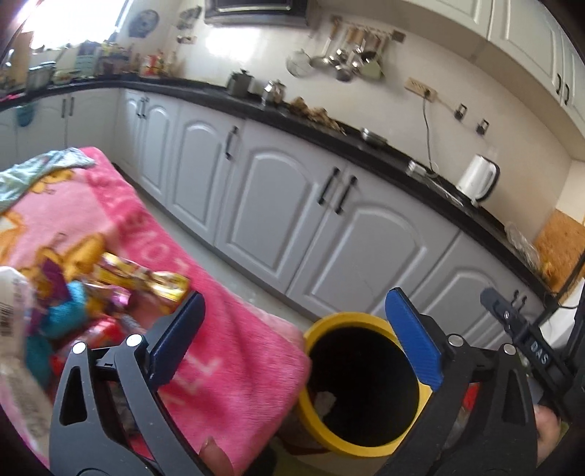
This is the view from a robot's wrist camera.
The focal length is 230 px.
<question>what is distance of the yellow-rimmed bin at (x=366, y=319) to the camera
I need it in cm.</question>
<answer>The yellow-rimmed bin at (x=366, y=319) lies at roughly 38.9 centimetres from the camera.</answer>
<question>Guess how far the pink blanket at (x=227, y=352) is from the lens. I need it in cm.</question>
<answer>In this image, the depth of the pink blanket at (x=227, y=352) is roughly 20.2 centimetres.</answer>
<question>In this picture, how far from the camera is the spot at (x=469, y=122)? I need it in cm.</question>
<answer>The distance from the camera to the spot at (x=469, y=122) is 77.1 centimetres.</answer>
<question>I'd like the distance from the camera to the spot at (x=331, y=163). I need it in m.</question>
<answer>The spot at (x=331, y=163) has a depth from the camera of 0.644 metres.</answer>
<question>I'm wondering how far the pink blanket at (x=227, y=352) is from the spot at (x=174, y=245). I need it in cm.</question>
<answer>The real-world distance between the spot at (x=174, y=245) and the pink blanket at (x=227, y=352) is approximately 18.2 centimetres.</answer>
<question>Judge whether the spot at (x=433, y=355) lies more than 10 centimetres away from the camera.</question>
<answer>no</answer>
